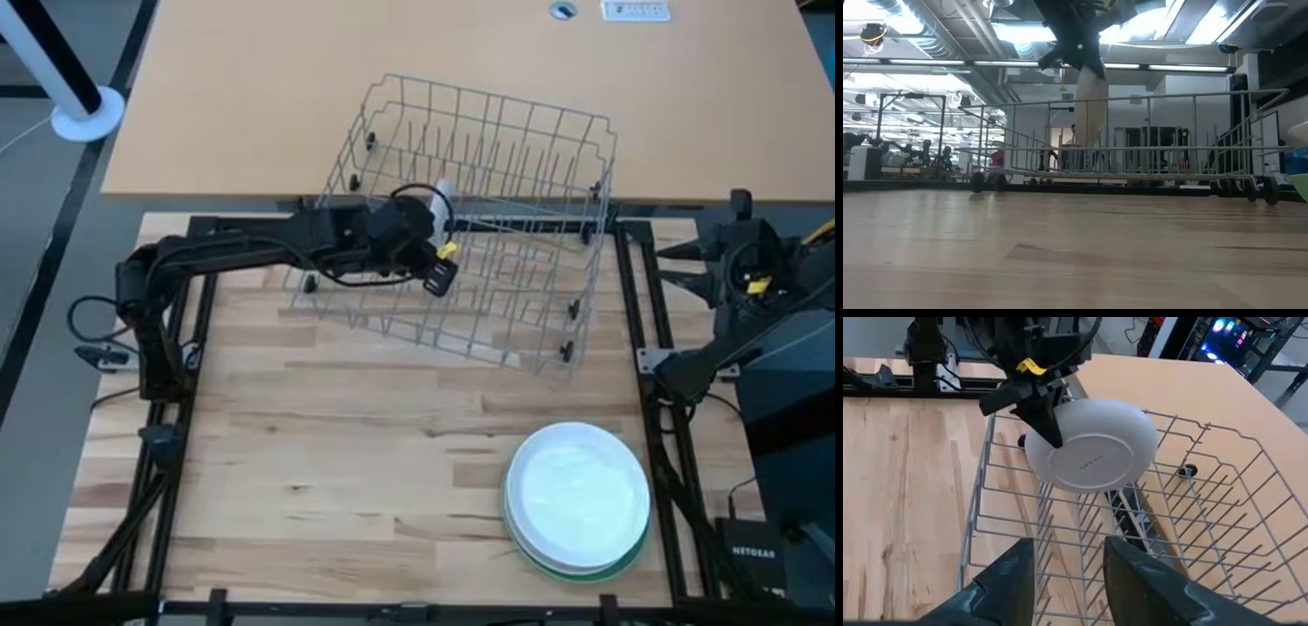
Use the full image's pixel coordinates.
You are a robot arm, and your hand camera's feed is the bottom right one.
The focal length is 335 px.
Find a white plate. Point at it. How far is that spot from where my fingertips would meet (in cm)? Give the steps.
Where the fingertips would meet: pixel (1068, 558), depth ≈ 10.9 cm
White plate: pixel (1093, 447), depth ≈ 46.2 cm
Forward = object depth - fingertip depth = 46.2 - 10.9 = 35.3 cm
Right of the fingertips ≈ 7.0 cm
Down from the fingertips ≈ -9.3 cm
Straight-line distance = √(forward² + right² + down²) = √(35.3² + 7.0² + (-9.3)²) = 37.2 cm
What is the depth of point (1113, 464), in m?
0.488
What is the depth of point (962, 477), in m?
0.692
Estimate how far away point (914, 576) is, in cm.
53.5
